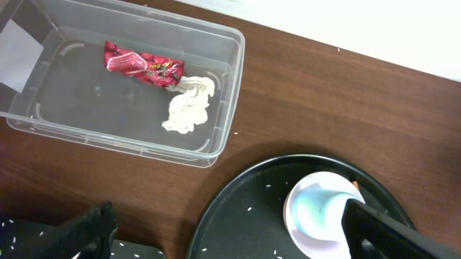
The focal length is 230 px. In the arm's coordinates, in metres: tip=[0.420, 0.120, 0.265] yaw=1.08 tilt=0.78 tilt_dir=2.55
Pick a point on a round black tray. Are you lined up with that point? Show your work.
Round black tray: at (240, 231)
Going straight down, the gripper lands at: (211, 208)
Gap right in the picture ~ 0.044 m
Gap up in the picture ~ -0.032 m
Picture right, in the arm's axes = (cos(yaw), sin(yaw)) = (cos(1.08), sin(1.08)) = (0.471, 0.882)
Picture up, in the arm's axes = (-sin(yaw), cos(yaw)) = (-0.882, 0.471)
Move = gap right * picture right + gap up * picture up = 0.044 * (0.471, 0.882) + (-0.032) * (-0.882, 0.471) = (0.049, 0.024) m
Target = tip + move = (0.420, 0.120) + (0.049, 0.024) = (0.469, 0.144) m
Length of the move = sqrt(0.049**2 + 0.024**2) = 0.055 m
Lined up (within 0.02 m)? 0.055 >= 0.02, so no
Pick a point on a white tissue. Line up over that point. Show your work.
White tissue: at (196, 86)
Going straight down, the gripper lands at: (211, 208)
Gap right in the picture ~ -0.031 m
Gap up in the picture ~ 0.184 m
Picture right, in the arm's axes = (cos(yaw), sin(yaw)) = (cos(1.08), sin(1.08)) = (0.471, 0.882)
Picture up, in the arm's axes = (-sin(yaw), cos(yaw)) = (-0.882, 0.471)
Move = gap right * picture right + gap up * picture up = -0.031 * (0.471, 0.882) + 0.184 * (-0.882, 0.471) = (-0.177, 0.059) m
Target = tip + move = (0.420, 0.120) + (-0.177, 0.059) = (0.243, 0.179) m
Length of the move = sqrt((-0.177)**2 + 0.059**2) = 0.187 m
Lined up before moving (within 0.02 m)? 0.187 >= 0.02, so no
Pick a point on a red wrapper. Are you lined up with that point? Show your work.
Red wrapper: at (157, 70)
Going straight down, the gripper lands at: (211, 208)
Gap right in the picture ~ -0.096 m
Gap up in the picture ~ 0.212 m
Picture right, in the arm's axes = (cos(yaw), sin(yaw)) = (cos(1.08), sin(1.08)) = (0.471, 0.882)
Picture up, in the arm's axes = (-sin(yaw), cos(yaw)) = (-0.882, 0.471)
Move = gap right * picture right + gap up * picture up = -0.096 * (0.471, 0.882) + 0.212 * (-0.882, 0.471) = (-0.232, 0.015) m
Target = tip + move = (0.420, 0.120) + (-0.232, 0.015) = (0.188, 0.135) m
Length of the move = sqrt((-0.232)**2 + 0.015**2) = 0.232 m
Lined up (within 0.02 m)? 0.232 >= 0.02, so no
